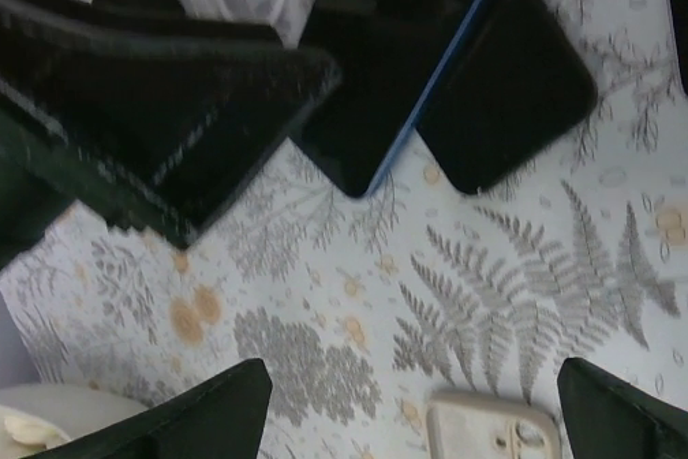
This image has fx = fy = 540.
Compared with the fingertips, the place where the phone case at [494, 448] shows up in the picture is lower.
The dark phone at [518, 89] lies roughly 127mm from the fingertips.
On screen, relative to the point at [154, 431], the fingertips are higher.
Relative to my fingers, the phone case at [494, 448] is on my right.
